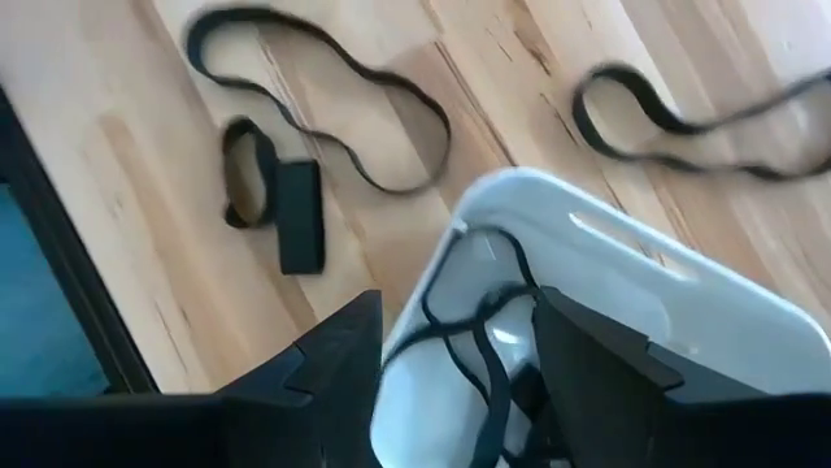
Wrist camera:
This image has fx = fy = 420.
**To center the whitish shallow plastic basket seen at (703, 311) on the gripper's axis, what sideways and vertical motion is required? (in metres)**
Right 0.134 m; down 0.058 m.

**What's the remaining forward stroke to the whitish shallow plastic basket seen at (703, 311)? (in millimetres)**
94 mm.

